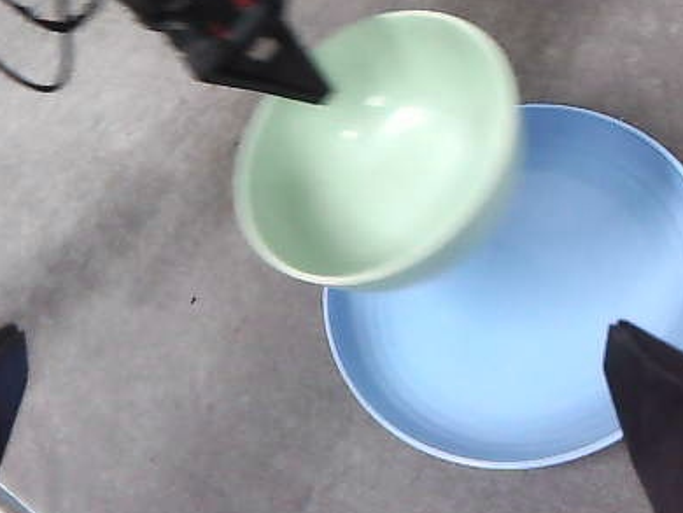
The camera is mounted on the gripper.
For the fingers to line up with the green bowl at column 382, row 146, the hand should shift 3.5 centimetres right.
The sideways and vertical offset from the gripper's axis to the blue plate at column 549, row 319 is 11.6 centimetres right and 14.6 centimetres down.
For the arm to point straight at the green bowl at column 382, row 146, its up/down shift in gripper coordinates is 7.2 centimetres down.
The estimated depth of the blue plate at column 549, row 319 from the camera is 39.5 centimetres.
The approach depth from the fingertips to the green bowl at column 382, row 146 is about 28.6 centimetres.
